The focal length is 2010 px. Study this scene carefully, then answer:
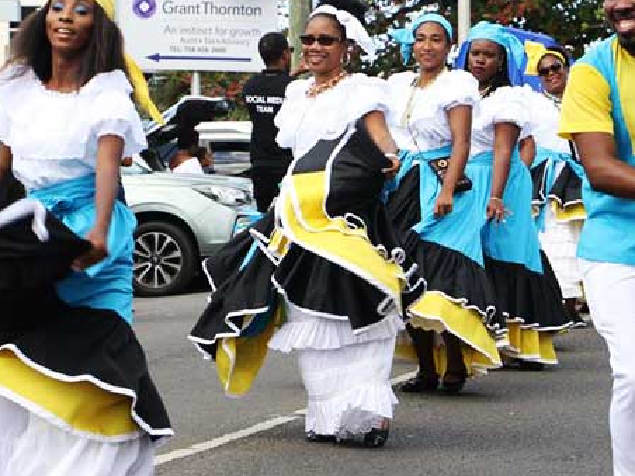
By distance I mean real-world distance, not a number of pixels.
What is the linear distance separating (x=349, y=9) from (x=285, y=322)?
5.71 feet

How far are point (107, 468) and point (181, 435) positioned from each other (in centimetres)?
294

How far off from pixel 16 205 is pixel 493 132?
575 cm

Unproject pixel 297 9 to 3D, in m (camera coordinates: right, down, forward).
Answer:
(-0.24, -2.66, 23.43)

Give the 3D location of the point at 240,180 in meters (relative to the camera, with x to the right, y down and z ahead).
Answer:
(-0.79, -0.59, 20.60)

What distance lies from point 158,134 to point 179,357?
877cm

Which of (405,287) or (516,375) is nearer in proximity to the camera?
(405,287)

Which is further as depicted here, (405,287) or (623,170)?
(405,287)

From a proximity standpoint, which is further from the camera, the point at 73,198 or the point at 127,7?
the point at 127,7

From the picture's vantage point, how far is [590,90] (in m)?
6.36

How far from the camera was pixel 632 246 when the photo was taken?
20.8ft

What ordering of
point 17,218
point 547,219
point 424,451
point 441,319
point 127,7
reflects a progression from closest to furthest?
point 17,218, point 424,451, point 441,319, point 547,219, point 127,7

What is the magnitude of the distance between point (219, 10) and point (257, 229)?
83.5 ft

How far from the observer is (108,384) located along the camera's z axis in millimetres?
6279

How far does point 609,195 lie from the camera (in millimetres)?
6401

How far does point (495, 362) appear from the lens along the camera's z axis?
1065cm

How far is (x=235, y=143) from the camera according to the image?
87.1 feet

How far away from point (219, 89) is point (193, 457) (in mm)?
39930

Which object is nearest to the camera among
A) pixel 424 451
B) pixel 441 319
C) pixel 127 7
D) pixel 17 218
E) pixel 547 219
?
pixel 17 218

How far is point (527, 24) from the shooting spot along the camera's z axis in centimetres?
4302

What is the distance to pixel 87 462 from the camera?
20.8 feet

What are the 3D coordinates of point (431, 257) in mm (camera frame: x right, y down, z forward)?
(623, 107, 10908)

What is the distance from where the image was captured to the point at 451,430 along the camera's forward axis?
9.46 m
